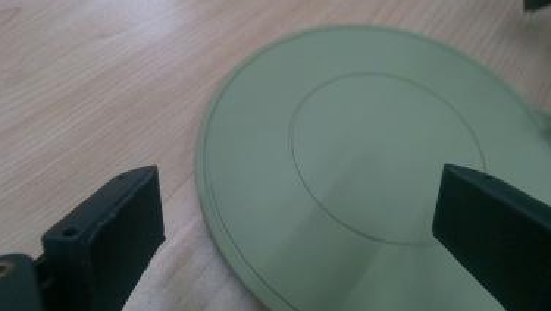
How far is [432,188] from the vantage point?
0.434ft

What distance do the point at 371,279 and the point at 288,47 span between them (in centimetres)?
11.7

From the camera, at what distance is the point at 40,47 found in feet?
0.537

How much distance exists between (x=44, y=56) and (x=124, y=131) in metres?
0.066

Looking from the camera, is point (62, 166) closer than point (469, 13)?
Yes

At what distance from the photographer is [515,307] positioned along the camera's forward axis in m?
0.071

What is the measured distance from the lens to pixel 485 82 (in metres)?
0.166

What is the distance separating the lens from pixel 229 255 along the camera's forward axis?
0.116 meters

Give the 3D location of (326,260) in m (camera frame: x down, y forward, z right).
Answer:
(0.039, 0.118, 0.019)

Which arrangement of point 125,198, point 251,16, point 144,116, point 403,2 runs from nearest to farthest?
1. point 125,198
2. point 144,116
3. point 251,16
4. point 403,2

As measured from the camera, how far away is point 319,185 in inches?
5.14

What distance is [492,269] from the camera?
0.249 ft

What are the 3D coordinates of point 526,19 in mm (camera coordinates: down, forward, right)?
(-89, 217, 165)

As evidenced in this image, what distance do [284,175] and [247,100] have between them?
41 mm

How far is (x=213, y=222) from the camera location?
4.78 inches

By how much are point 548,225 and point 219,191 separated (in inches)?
3.87

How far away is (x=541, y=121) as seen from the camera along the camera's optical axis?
0.509 ft

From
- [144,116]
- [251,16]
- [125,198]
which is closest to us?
[125,198]

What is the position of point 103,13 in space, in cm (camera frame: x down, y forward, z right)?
(-8.2, 18.0, -9.9)

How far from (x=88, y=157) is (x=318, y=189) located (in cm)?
10.0

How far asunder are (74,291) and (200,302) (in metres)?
0.064

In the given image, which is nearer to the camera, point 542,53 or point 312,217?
point 312,217

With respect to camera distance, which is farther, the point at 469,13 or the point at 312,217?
the point at 469,13
